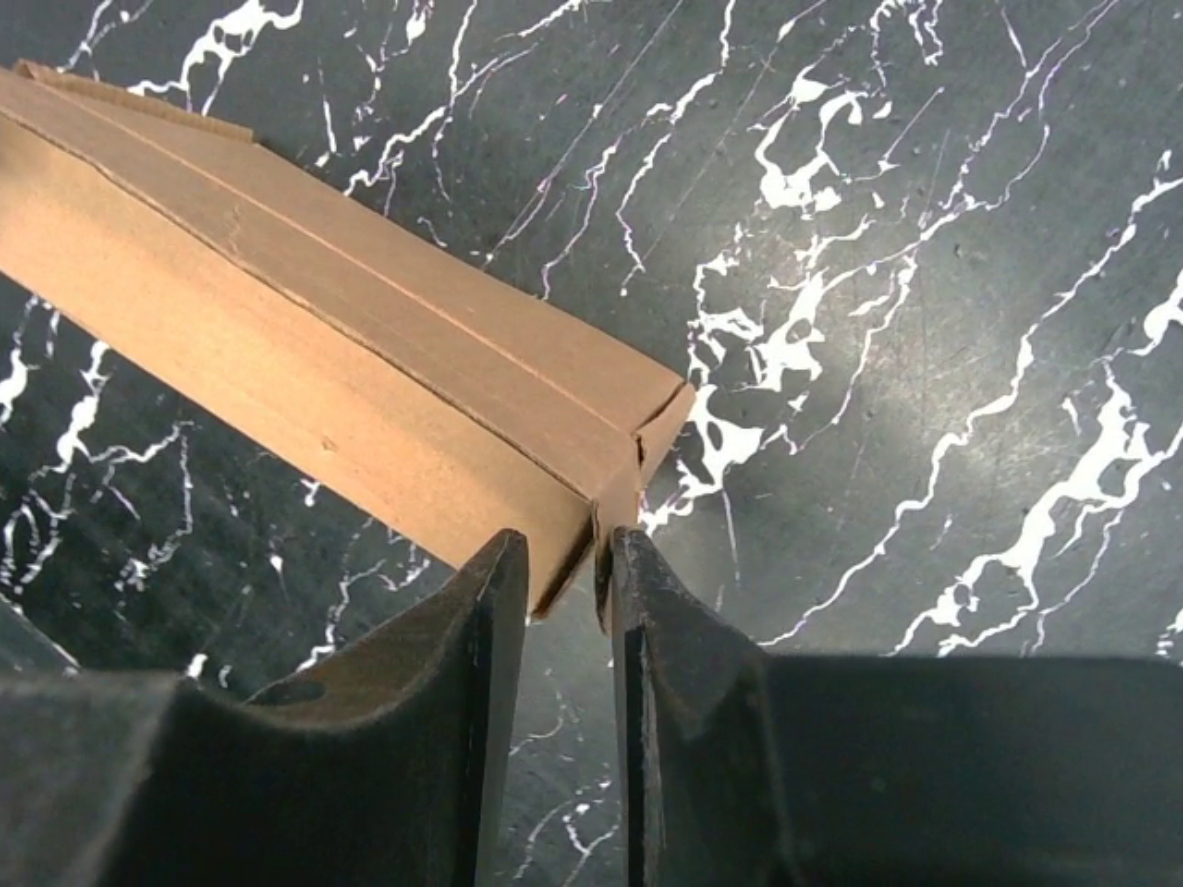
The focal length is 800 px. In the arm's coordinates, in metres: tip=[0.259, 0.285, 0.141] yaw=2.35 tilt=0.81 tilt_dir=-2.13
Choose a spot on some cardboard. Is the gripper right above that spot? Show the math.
Cardboard: pixel (481, 420)
Spot straight below the gripper: (597, 521)
Offset right in the image ~ -0.018 m
Offset up in the image ~ 0.023 m
Image right, in the arm's axes = (cos(yaw), sin(yaw)) = (cos(2.35), sin(2.35)) = (-0.703, 0.711)
Image up, in the arm's axes = (-sin(yaw), cos(yaw)) = (-0.711, -0.703)
Move = offset right * image right + offset up * image up = -0.018 * (-0.703, 0.711) + 0.023 * (-0.711, -0.703) = (-0.004, -0.029) m
New position = tip + move = (0.259, 0.285) + (-0.004, -0.029) = (0.255, 0.256) m
Distance to move = sqrt((-0.004)**2 + (-0.029)**2) = 0.029 m
Lined up (within 0.02 m)? 0.029 >= 0.02, so no
